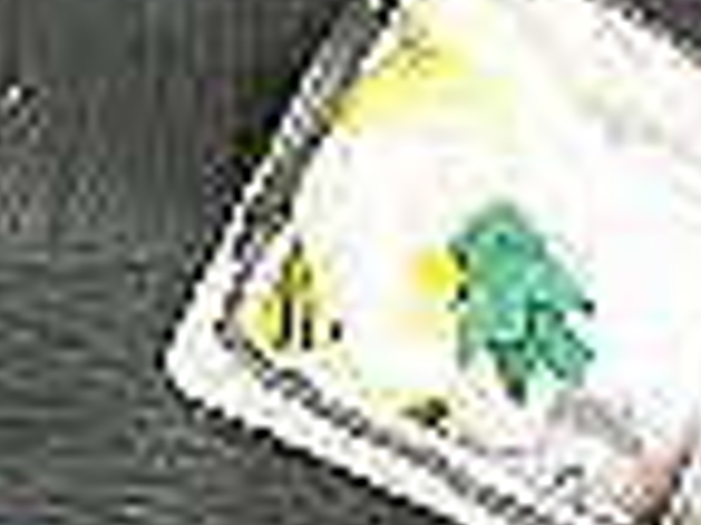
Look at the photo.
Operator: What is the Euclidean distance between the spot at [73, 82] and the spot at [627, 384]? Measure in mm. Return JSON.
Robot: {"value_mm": 422}
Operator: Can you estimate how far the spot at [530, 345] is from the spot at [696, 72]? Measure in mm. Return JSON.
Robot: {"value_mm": 270}
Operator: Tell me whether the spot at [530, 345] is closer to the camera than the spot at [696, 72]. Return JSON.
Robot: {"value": true}
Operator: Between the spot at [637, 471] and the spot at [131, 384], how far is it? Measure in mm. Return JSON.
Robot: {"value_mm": 346}
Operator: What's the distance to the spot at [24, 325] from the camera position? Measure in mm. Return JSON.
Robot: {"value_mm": 549}
